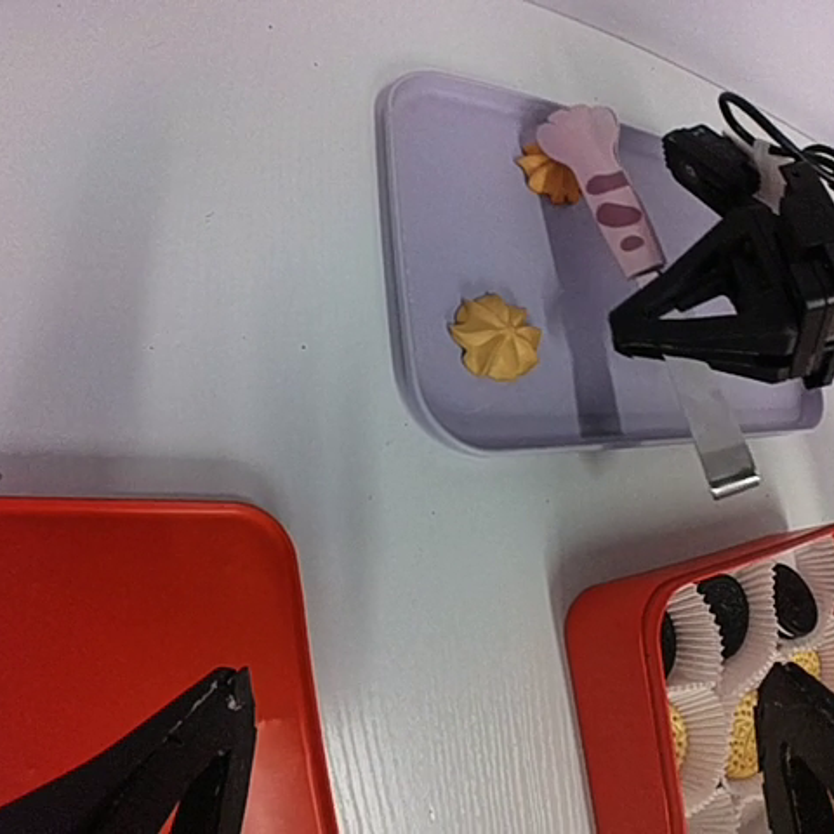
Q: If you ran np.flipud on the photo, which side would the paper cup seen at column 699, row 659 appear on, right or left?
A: right
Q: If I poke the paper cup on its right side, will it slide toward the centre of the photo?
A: yes
